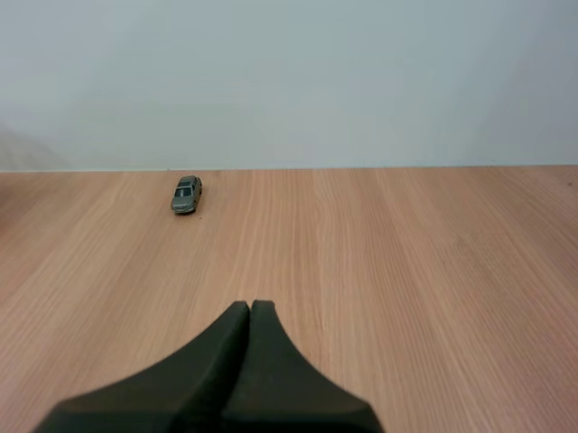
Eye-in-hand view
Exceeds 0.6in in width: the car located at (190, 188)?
Yes.
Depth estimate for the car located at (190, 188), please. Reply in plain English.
The depth of the car located at (190, 188) is 40.8cm.
